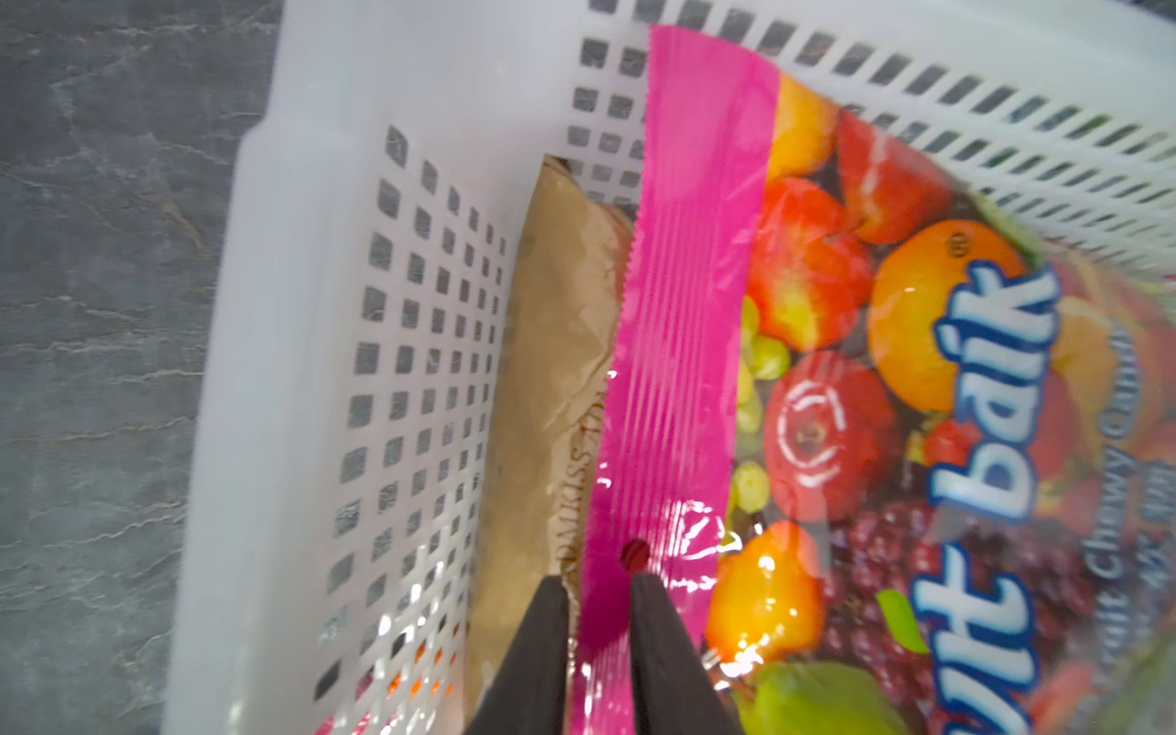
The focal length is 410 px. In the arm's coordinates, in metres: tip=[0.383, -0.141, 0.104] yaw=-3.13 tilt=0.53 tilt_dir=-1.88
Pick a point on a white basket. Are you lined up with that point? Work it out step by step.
White basket: pixel (422, 100)
Going straight down, the gripper lands at: (593, 595)
Error right in the image: about -0.037 m
Error up in the image: about 0.100 m
Image right, in the arm's axes = (cos(yaw), sin(yaw)) = (cos(-3.13), sin(-3.13)) = (-1.000, -0.012)
Image up, in the arm's axes = (-sin(yaw), cos(yaw)) = (0.012, -1.000)
Move = error right * image right + error up * image up = -0.037 * (-1.000, -0.012) + 0.100 * (0.012, -1.000) = (0.038, -0.100) m
Target = tip + move = (0.383, -0.141) + (0.038, -0.100) = (0.421, -0.241) m
Distance to move = sqrt(0.038^2 + (-0.100)^2) = 0.107 m
Lined up (within 0.02 m)? 0.107 >= 0.02, so no
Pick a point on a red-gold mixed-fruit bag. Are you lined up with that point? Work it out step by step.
Red-gold mixed-fruit bag: pixel (888, 468)
Going straight down, the gripper lands at: (593, 595)
Error right in the image: about 0.080 m
Error up in the image: about 0.024 m
Image right, in the arm's axes = (cos(yaw), sin(yaw)) = (cos(-3.13), sin(-3.13)) = (-1.000, -0.012)
Image up, in the arm's axes = (-sin(yaw), cos(yaw)) = (0.012, -1.000)
Move = error right * image right + error up * image up = 0.080 * (-1.000, -0.012) + 0.024 * (0.012, -1.000) = (-0.080, -0.025) m
Target = tip + move = (0.383, -0.141) + (-0.080, -0.025) = (0.303, -0.166) m
Distance to move = sqrt((-0.080)^2 + (-0.025)^2) = 0.084 m
Lined up (within 0.02 m)? 0.084 >= 0.02, so no
